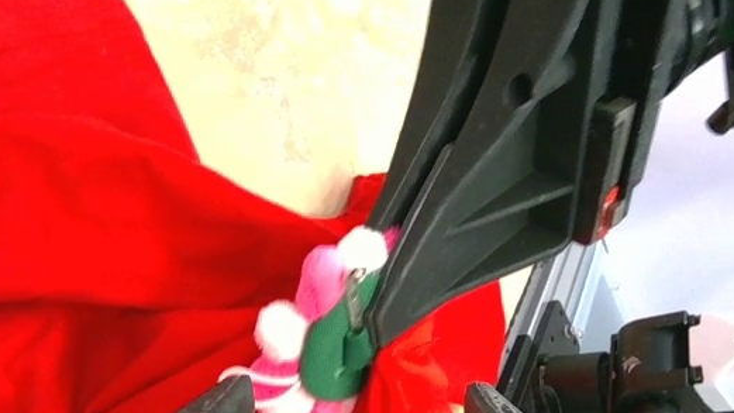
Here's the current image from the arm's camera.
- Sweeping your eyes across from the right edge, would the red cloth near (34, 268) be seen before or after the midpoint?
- After
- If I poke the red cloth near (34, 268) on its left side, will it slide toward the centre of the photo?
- Yes
